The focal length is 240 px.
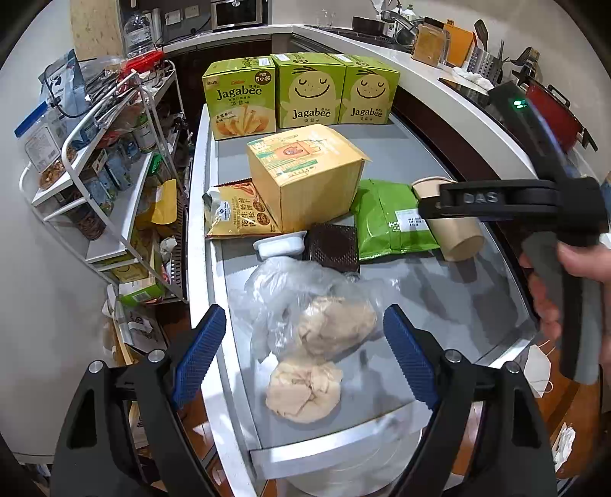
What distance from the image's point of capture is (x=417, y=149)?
0.345m

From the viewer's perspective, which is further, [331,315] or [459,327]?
[459,327]

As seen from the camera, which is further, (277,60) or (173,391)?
(277,60)

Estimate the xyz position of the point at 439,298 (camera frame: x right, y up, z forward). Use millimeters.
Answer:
(140, -50, 208)

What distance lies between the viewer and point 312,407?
0.138 metres

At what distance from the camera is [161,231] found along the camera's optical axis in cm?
75.4

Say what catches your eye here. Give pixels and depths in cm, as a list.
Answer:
- grey table (439, 291): 21.2 cm
- jagabee boxes (298, 91): 29.5 cm

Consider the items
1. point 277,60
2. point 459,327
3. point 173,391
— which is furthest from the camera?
point 277,60

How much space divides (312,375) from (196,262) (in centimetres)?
13.8

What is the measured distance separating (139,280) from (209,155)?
527 mm

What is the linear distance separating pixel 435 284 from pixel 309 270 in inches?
5.75

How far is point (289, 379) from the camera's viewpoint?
5.81 inches

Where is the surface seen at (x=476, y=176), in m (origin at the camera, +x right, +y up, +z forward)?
(0.245, 0.104, 0.253)

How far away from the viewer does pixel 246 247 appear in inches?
9.10

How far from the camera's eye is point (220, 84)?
24.9 cm

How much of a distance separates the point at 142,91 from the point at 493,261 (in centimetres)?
99.5

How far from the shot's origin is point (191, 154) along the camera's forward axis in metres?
1.184

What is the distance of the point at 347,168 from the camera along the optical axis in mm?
197
